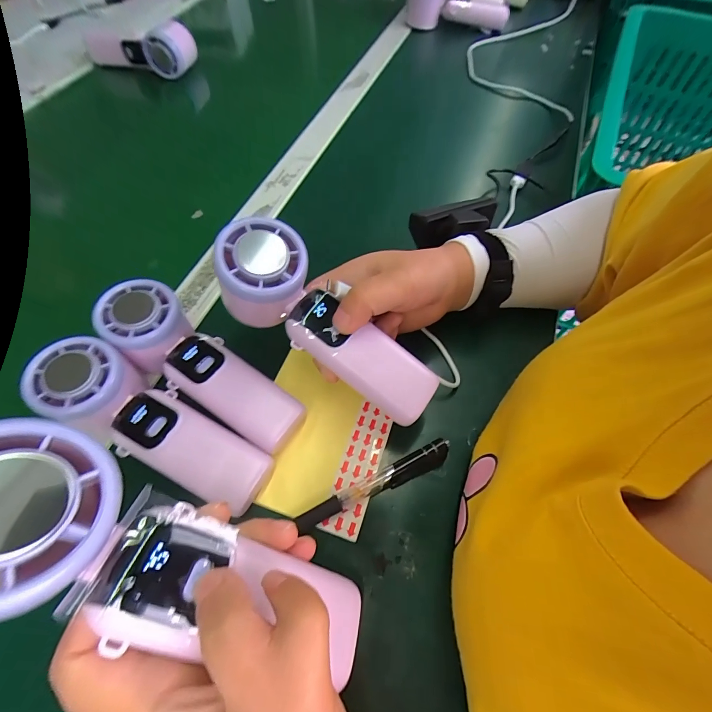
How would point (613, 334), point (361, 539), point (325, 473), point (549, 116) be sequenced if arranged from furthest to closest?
point (549, 116) > point (325, 473) > point (361, 539) > point (613, 334)

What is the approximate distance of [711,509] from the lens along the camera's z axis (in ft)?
0.453

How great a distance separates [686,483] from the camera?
14.7 cm

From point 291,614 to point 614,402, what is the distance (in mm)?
169

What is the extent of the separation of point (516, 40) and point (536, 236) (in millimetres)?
530

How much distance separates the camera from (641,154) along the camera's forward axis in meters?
0.648

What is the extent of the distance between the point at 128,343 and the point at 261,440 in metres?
0.114

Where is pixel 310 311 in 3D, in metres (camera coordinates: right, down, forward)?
(-0.029, -0.028, 0.224)

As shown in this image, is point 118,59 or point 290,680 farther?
point 118,59

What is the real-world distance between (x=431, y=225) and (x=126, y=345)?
245 millimetres

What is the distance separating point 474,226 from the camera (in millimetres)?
281

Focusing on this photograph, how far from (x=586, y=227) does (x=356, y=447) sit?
265 millimetres

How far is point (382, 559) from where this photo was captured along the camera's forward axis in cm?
22.6

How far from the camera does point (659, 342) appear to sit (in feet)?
0.546

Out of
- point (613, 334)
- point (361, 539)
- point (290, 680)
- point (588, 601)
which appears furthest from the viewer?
point (361, 539)

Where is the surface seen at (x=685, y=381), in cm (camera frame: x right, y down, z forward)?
(14.4, 1.1, 15.3)

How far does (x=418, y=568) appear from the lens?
8.83 inches

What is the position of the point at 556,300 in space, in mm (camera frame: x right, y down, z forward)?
(172, -47, 302)

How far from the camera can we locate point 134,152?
0.598 m

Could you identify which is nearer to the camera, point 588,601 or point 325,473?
point 588,601

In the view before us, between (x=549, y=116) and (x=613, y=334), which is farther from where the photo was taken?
(x=549, y=116)

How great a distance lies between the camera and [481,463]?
0.723 ft

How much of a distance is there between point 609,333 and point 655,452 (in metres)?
0.065
